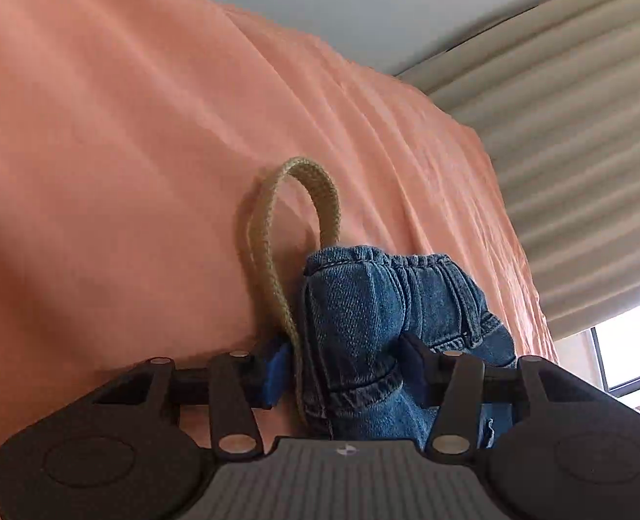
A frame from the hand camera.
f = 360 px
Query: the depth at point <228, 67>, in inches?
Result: 6.1 in
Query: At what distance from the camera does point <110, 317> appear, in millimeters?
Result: 90 mm
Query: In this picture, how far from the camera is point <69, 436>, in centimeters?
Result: 5.5 cm
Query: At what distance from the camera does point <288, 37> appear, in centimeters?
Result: 22.8 cm
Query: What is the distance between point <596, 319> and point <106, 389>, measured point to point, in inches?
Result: 69.7 in
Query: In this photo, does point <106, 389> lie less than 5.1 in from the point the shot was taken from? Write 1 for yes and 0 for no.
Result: 1
